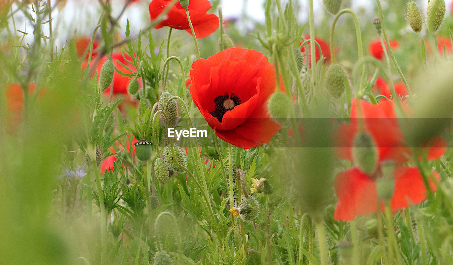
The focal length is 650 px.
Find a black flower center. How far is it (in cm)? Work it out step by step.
Position in the image: (224, 105)
Endpoints: (212, 116), (235, 95)
Size in the image = √((235 - 212)² + (116 - 95)²) = 31 px
True size ≈ 2.3 cm
Distance = focal length × true size / size in the image = 650 × 2.3 / 31 = 48.2 cm
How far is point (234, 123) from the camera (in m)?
0.43
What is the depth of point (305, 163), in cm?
28.7
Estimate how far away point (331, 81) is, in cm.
36.0
